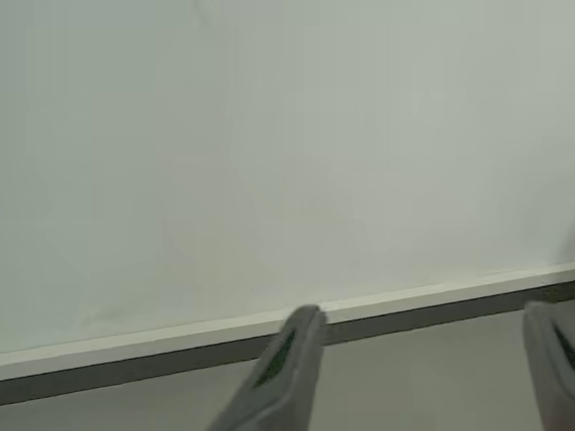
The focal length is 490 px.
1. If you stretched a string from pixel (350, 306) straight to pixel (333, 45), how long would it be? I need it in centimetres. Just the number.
28.8
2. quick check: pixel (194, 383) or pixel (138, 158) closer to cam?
pixel (138, 158)
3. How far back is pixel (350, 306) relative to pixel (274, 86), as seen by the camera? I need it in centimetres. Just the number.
14.2
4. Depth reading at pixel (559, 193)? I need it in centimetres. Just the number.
53.0
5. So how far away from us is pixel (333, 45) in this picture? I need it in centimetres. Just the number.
41.2
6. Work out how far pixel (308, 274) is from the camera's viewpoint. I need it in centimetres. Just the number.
54.7
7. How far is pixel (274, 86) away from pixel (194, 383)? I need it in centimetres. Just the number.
34.4
